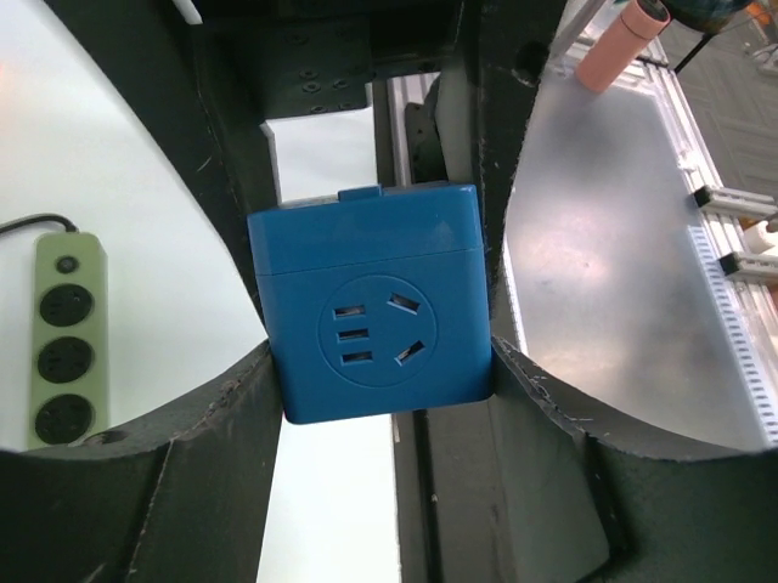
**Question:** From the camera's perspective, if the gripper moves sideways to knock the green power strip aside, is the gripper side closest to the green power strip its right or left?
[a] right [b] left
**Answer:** [b]

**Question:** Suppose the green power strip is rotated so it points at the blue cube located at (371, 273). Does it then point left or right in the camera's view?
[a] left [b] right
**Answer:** [b]

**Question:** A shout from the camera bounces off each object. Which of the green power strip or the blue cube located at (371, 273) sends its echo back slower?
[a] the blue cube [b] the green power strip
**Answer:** [b]

